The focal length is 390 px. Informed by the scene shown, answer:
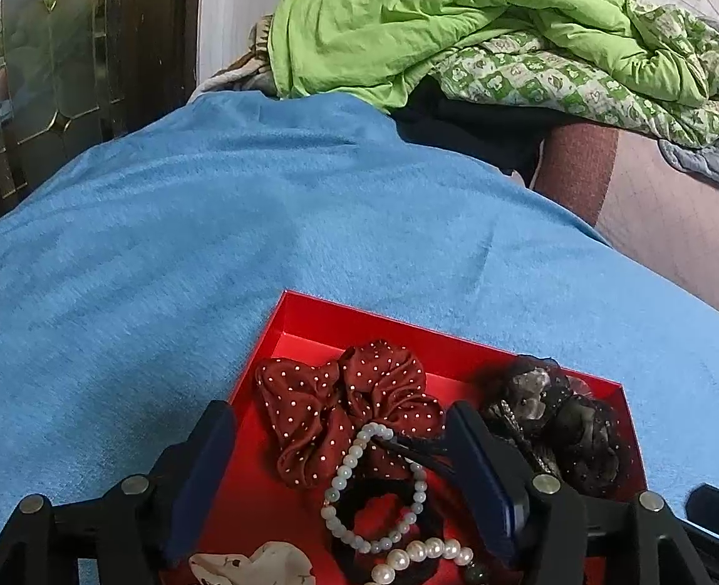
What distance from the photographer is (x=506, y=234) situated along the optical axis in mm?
394

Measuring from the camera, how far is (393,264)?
0.309 meters

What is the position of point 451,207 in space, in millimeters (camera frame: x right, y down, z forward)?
(101, -92, 405)

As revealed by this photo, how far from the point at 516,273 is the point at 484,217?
3.77 inches

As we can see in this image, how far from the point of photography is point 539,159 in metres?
0.537

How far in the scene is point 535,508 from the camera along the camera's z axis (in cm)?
6.7

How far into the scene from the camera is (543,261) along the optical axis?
14.70 inches

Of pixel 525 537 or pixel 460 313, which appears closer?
pixel 525 537

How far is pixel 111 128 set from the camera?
0.685m

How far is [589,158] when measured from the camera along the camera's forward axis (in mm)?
470

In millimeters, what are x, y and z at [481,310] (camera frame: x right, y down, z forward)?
(94, 13, 288)

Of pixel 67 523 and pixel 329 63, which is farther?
pixel 329 63

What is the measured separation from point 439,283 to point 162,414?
221 millimetres

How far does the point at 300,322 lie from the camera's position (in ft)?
0.726

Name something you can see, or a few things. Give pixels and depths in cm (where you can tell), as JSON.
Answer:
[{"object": "dark red dotted scrunchie", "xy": [345, 402], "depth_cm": 17.4}, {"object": "blue cloth", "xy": [157, 239], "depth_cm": 27.5}, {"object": "green quilt", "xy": [470, 32], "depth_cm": 47.7}, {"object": "pearl strand", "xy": [408, 577]}, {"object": "red tray", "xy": [301, 326], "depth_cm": 22.3}, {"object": "wooden glass-panelled door", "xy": [0, 44]}]

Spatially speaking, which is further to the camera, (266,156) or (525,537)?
(266,156)

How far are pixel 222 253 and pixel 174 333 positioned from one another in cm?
8.1

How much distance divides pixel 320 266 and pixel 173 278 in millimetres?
108
